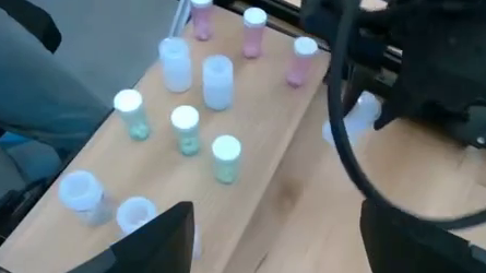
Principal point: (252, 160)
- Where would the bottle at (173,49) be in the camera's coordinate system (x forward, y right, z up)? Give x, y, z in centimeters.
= (38.3, -9.1, 12.0)
